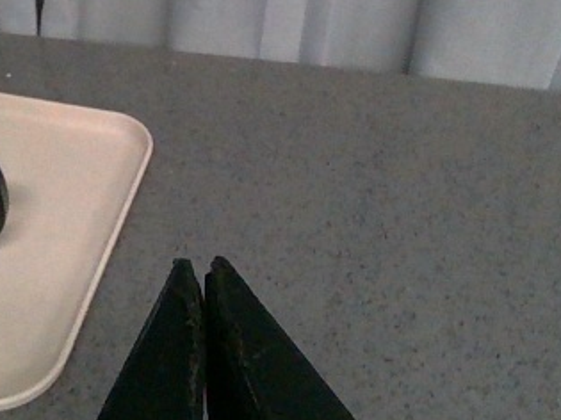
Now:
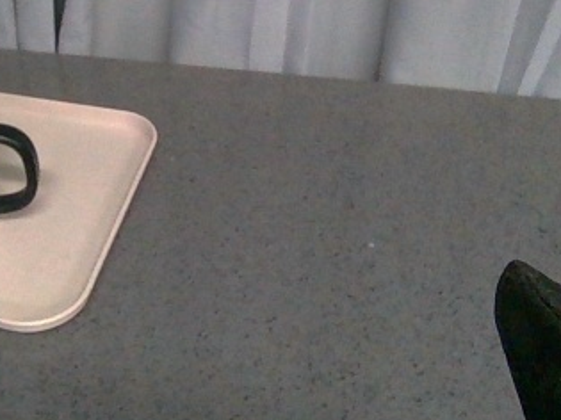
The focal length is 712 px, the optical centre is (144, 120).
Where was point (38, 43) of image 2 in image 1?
[17, 23]
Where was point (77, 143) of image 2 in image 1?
[59, 153]
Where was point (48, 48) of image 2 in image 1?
[29, 30]
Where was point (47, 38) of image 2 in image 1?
[27, 17]
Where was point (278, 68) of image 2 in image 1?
[294, 56]
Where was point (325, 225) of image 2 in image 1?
[353, 260]
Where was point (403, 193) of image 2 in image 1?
[445, 218]
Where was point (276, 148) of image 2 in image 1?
[293, 158]
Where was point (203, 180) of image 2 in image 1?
[208, 200]
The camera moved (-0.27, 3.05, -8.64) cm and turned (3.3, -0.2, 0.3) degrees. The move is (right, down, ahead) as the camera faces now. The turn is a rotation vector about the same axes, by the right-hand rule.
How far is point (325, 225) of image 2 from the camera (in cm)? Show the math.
Same point in image 1: (353, 260)
Lens distortion: small
Without the rotation = (353, 260) rotated by (-3.3, 0.2, -0.3) degrees = (359, 302)
Disparity in y = 302 - 225 = 77 px
Pixels from centre = 302 - 120 = 182 px
Depth = (focal length * move down - pixels from centre * move ahead) / disparity = (712 * 3.05 - 182 * (-8.64)) / 77 = (2171.6 - (-1572.48)) / 77 = 3744.08 / 77 = 48.6 cm
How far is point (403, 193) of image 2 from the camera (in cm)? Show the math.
Same point in image 1: (445, 218)
Lens distortion: small
Without the rotation = (445, 218) rotated by (-3.3, 0.2, -0.3) degrees = (451, 259)
Disparity in y = 259 - 193 = 66 px
Pixels from centre = 259 - 120 = 139 px
Depth = (focal length * move down - pixels from centre * move ahead) / disparity = (712 * 3.05 - 139 * (-8.64)) / 66 = (2171.6 - (-1200.96)) / 66 = 3372.56 / 66 = 51.1 cm
